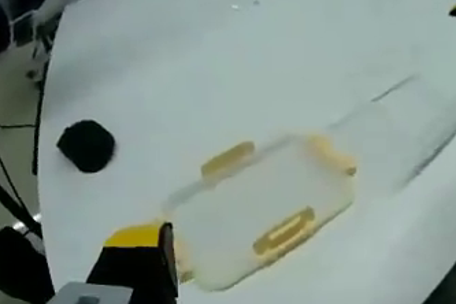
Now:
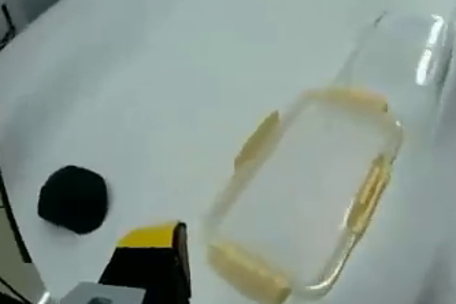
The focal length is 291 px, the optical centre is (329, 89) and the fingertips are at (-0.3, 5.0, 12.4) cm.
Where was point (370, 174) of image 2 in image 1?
[290, 220]
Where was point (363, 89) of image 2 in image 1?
[339, 148]
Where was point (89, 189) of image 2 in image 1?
[100, 143]
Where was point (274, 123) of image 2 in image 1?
[247, 150]
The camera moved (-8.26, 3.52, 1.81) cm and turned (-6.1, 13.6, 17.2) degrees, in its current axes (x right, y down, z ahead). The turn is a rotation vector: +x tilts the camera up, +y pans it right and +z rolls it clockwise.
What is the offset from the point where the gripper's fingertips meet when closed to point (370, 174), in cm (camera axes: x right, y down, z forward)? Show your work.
Match in image 1: (290, 220)
Lens distortion: large, but it mostly cancels out here
Corrected for the turn = (290, 220) rotated by (6.1, -13.6, -17.2) degrees = (258, 205)
Disparity in x = 258 - 370 = -112 px
Pixels from centre = 258 - 329 = -71 px
Depth = (focal length * move right - pixels from centre * move ahead) / disparity = (291 * (-8.26) - (-71) * 1.81) / (-112) = (-2403.66 - (-128.51)) / (-112) = -2275.15 / (-112) = 20.3 cm
Right of the camera ~ 3.0 cm
Down from the camera ~ 6.2 cm
Offset = (right, down, depth) - fingertips = (3.0, 6.2, 20.3) - (-0.3, 5.0, 12.4) = (3.3, 1.2, 7.9) cm
Between the fingers? no
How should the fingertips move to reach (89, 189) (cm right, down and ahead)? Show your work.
Match in image 1: (100, 143)
Lens distortion: too large to triangulate
Depth by eye ~ 18.4 cm
Right of the camera ~ -21.7 cm
Down from the camera ~ 9.1 cm
Offset = (right, down, depth) - fingertips = (-21.7, 9.1, 18.4) - (-0.3, 5.0, 12.4) = (-21.4, 4.1, 6.0) cm
Between the fingers? no
